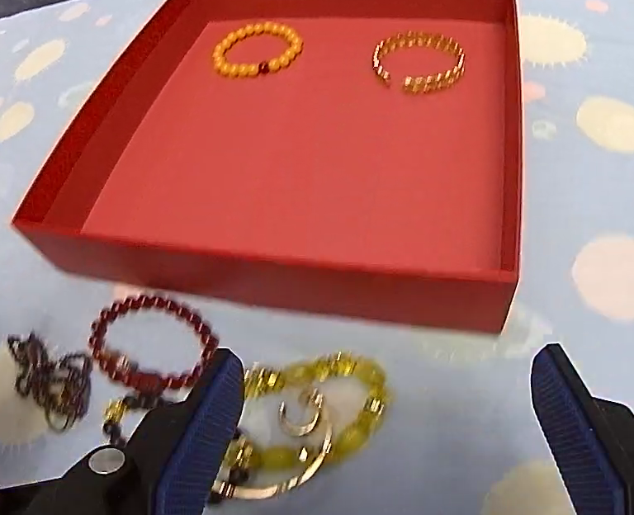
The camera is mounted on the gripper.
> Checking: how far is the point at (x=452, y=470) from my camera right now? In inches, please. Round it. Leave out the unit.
7
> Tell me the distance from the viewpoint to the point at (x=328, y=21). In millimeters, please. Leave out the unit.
350
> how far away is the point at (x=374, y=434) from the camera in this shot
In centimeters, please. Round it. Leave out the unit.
20
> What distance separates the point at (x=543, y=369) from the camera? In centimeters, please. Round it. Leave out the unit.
10
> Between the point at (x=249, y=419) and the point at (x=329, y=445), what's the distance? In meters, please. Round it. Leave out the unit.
0.04
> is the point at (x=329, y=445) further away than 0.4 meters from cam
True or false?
False
